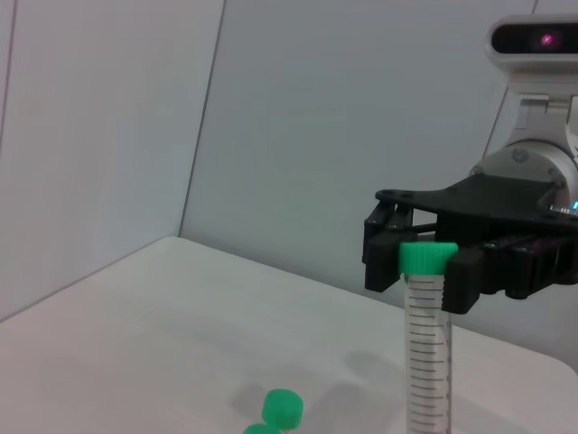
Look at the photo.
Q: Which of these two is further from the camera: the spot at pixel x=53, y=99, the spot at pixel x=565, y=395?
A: the spot at pixel x=565, y=395
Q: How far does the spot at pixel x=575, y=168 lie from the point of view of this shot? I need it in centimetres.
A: approx. 30.9 cm
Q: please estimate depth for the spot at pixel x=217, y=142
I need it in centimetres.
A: approx. 80.7 cm
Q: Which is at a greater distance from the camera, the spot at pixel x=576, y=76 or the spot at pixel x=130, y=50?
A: the spot at pixel x=130, y=50
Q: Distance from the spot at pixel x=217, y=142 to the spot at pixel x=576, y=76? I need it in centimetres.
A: approx. 57.4 cm
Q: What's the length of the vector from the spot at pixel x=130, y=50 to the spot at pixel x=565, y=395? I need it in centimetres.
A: approx. 61.2 cm
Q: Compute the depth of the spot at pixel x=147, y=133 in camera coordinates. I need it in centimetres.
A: approx. 65.6 cm
